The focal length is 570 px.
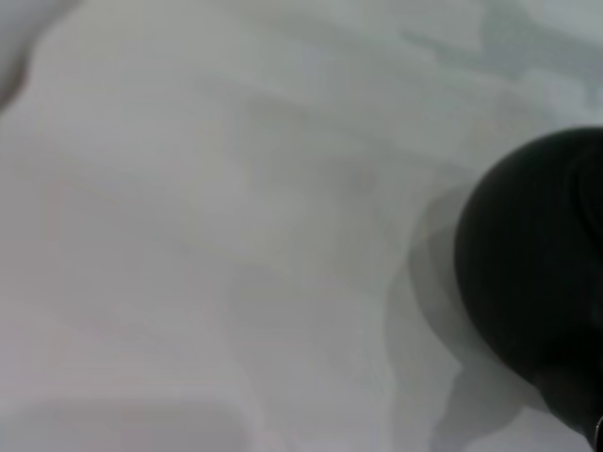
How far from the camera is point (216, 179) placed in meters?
0.330

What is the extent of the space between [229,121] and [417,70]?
137 mm

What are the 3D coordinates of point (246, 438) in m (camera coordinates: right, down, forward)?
(-0.021, 0.092, 0.252)

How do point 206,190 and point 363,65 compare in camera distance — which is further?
point 363,65

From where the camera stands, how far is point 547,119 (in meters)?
0.376

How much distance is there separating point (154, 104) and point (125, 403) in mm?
186

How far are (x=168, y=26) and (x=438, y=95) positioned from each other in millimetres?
191

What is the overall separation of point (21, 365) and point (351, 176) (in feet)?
0.651

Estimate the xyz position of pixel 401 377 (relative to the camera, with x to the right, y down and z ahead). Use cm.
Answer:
(5.0, 7.0, 27.3)

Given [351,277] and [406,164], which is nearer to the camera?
[351,277]

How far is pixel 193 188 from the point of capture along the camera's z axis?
325mm

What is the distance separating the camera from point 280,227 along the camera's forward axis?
31.5 cm

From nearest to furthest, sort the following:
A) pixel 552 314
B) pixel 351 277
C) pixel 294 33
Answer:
pixel 552 314 → pixel 351 277 → pixel 294 33

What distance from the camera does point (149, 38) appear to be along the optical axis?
0.392 m

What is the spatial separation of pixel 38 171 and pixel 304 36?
201 mm

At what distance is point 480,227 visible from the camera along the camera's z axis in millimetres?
235

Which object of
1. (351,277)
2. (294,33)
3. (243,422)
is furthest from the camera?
(294,33)

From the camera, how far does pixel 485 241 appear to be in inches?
9.09

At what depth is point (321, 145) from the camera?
351mm

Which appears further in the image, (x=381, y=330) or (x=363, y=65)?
(x=363, y=65)

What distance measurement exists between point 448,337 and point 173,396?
13.4cm

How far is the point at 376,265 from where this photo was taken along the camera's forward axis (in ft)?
1.004

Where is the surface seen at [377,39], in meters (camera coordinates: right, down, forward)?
(0.058, -0.135, 0.410)
